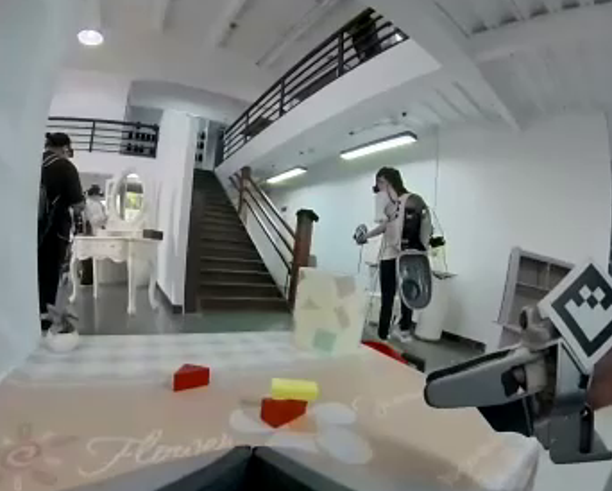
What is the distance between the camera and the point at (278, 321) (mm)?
2802 mm
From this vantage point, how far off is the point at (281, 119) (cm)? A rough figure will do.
398 cm
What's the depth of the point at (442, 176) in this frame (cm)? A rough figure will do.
338 cm
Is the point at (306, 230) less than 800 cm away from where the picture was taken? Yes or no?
yes
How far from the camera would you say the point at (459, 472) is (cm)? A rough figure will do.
23 cm
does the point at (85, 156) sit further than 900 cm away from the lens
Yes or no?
no
